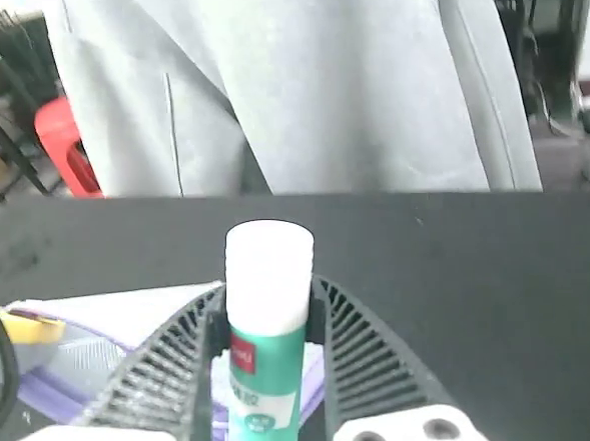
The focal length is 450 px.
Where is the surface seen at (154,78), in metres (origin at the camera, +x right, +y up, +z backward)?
(-0.200, 0.203, -0.649)

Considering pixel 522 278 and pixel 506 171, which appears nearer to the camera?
pixel 522 278

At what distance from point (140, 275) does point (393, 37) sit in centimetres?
41.1

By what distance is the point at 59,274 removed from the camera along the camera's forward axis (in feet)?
1.743

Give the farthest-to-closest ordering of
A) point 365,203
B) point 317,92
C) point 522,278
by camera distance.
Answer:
point 317,92 > point 365,203 > point 522,278

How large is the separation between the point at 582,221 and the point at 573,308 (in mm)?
87

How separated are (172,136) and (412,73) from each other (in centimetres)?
36.8

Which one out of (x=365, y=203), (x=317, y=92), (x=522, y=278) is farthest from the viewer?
(x=317, y=92)

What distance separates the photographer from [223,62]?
1.958 feet

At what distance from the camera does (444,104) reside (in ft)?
2.013

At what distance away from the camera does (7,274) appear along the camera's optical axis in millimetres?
563

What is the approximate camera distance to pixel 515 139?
683mm

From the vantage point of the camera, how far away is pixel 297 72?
1.988 ft

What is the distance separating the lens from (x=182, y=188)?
2.567ft

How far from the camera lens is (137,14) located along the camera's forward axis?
1.922ft

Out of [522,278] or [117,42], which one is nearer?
[522,278]

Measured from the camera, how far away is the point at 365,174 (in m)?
0.721

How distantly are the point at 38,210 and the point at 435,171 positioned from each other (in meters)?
0.585

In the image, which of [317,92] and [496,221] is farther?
[317,92]

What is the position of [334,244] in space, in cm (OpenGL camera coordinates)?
(3.7, -2.3, -42.8)

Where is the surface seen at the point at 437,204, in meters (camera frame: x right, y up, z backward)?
(0.133, 0.015, -0.426)

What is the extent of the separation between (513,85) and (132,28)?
0.520 meters

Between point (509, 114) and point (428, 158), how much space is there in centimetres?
12.9
